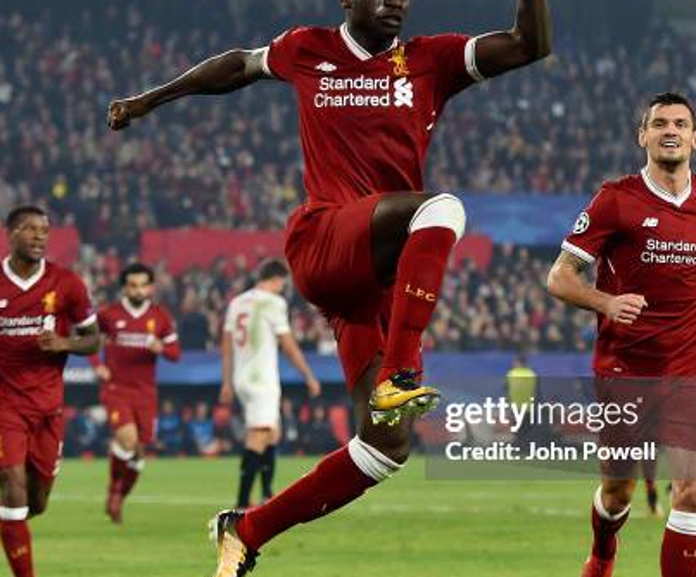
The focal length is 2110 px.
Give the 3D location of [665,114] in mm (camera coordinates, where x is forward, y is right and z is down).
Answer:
(10261, 1542, -842)

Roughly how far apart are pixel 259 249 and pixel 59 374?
2636 cm

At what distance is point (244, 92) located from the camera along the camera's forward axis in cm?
4703

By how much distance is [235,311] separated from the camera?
21976 millimetres

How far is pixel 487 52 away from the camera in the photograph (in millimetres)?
8166

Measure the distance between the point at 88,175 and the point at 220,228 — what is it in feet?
10.5

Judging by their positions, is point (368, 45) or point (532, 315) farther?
point (532, 315)

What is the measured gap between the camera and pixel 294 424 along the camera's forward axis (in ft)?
118

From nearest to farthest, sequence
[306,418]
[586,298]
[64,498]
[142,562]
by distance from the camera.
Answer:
[586,298] < [142,562] < [64,498] < [306,418]

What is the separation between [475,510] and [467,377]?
15.7m

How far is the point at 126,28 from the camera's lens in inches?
1911

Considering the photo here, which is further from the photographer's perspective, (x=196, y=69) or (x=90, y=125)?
(x=90, y=125)

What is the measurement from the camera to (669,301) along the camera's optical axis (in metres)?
10.4

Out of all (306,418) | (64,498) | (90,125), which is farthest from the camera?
(90,125)

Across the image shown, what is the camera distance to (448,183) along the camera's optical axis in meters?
45.5

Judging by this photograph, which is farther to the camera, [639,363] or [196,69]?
[639,363]

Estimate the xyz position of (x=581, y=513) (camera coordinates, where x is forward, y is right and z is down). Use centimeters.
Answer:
(2109, 232, 225)

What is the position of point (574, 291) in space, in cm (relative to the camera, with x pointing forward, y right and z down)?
(1007, 108, 1)

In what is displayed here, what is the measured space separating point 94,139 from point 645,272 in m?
34.5

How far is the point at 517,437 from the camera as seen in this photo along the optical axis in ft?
47.2

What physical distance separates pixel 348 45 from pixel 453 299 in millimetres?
31537

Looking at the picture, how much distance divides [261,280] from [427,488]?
224 inches

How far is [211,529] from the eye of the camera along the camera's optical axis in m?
8.80
